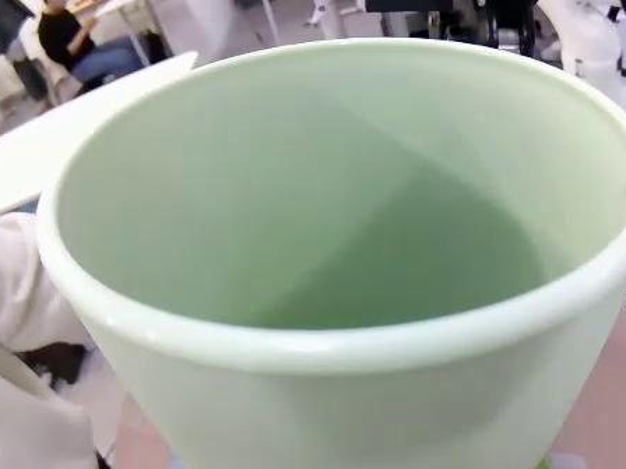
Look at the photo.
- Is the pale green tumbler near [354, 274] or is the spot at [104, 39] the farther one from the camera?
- The spot at [104, 39]
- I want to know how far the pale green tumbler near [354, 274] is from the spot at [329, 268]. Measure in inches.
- 0.3 in
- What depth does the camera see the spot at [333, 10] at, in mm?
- 2071 mm
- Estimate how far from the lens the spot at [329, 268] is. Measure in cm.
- 13.2 cm
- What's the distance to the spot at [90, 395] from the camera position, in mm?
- 1756 mm
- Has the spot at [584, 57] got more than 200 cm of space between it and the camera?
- No
